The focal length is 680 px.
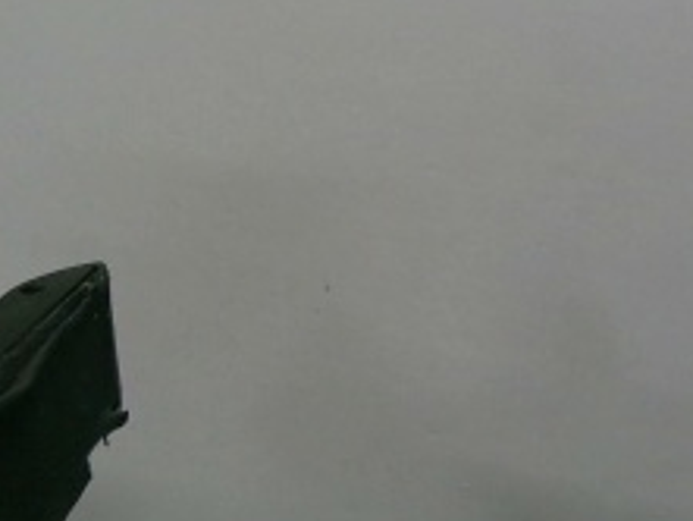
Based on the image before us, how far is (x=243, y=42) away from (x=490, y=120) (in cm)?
7.5

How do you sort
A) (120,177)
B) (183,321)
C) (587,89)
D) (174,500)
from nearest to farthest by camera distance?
(174,500) < (183,321) < (120,177) < (587,89)

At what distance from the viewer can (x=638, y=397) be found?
0.139 m

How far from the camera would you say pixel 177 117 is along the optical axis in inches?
7.07

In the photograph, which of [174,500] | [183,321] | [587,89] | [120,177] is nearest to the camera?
[174,500]

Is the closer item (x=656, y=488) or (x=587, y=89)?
(x=656, y=488)

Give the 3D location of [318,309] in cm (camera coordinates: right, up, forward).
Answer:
(-0.6, -1.0, 14.8)

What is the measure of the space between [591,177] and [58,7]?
0.162 m

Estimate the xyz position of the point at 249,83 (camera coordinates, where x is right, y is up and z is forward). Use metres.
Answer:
(-0.027, 0.049, 0.188)

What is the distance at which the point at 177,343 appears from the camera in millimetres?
142

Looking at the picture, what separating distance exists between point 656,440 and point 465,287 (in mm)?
50

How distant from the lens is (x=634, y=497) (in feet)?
0.420

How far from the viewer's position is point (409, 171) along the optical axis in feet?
0.564

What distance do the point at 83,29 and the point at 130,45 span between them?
0.016 metres

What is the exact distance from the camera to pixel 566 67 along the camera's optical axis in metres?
0.197

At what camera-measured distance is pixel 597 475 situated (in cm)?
13.0

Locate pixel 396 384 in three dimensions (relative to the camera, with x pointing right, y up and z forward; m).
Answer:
(0.010, -0.025, 0.139)

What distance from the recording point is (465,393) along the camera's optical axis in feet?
0.455

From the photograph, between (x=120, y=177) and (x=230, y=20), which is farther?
(x=230, y=20)

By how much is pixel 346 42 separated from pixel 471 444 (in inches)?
4.83

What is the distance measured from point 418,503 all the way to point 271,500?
0.089ft

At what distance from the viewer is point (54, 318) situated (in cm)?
7.8

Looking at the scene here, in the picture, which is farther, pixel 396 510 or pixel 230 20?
pixel 230 20
